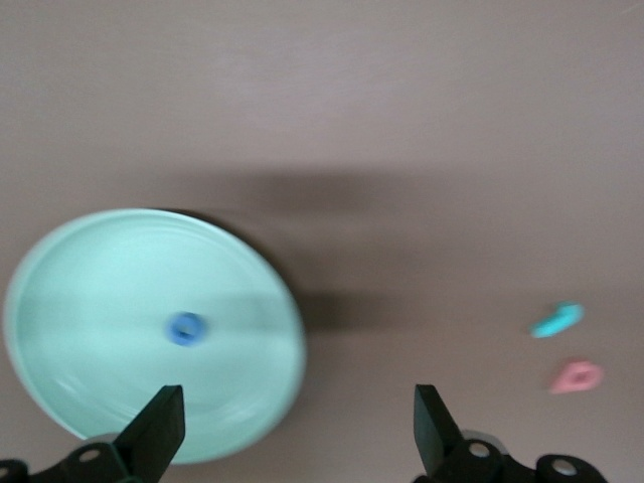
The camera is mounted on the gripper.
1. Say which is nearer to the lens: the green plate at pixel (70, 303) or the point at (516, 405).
The green plate at pixel (70, 303).
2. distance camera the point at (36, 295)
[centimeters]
26 cm.
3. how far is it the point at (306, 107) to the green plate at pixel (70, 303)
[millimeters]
217 mm.
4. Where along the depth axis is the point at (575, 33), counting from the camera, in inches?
10 in.
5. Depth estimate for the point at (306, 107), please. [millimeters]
253 mm.
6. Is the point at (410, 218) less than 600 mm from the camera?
Yes.
